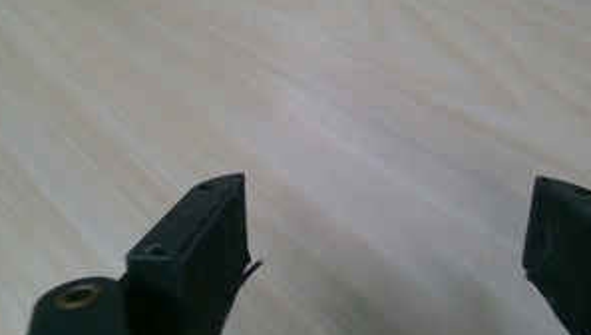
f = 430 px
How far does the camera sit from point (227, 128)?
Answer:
Maybe 167 mm.
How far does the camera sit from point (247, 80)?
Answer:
Maybe 177 mm.
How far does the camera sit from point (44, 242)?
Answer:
Maybe 157 mm.
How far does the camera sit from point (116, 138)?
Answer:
Maybe 174 mm.
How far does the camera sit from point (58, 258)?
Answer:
Maybe 153 mm.
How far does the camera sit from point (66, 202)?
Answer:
Maybe 163 mm.
